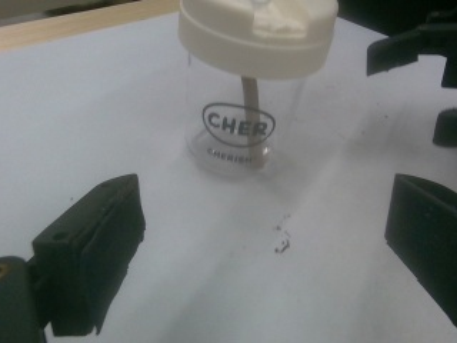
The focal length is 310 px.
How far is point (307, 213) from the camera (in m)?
0.208
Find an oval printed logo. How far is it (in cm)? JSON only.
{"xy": [239, 125], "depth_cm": 17.9}
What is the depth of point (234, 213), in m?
0.199
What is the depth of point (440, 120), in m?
0.164
